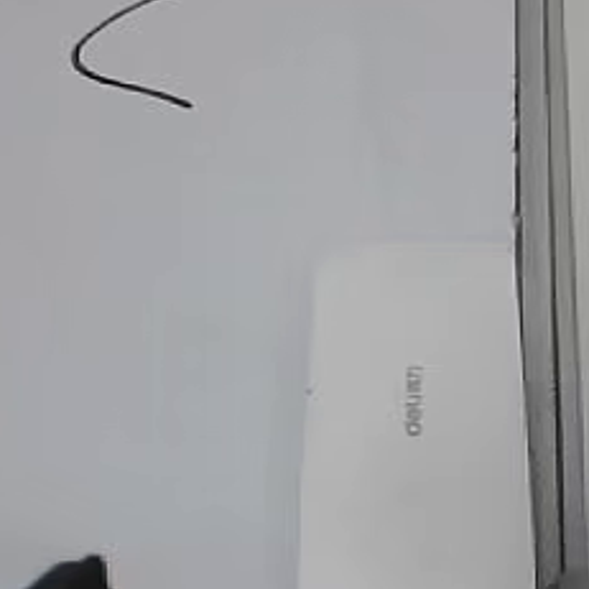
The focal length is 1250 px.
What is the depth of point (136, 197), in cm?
44.0
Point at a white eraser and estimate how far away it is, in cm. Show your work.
Pixel: (416, 508)
Opposite edges: (304, 453), (526, 453)
Size in the image = 526 - 304 = 222 px
Real size ≈ 6.3 cm
Depth = focal length * real size / size in the image = 1250 * 6.3 / 222 = 35.5 cm
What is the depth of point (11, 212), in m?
0.44
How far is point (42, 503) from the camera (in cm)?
37.1
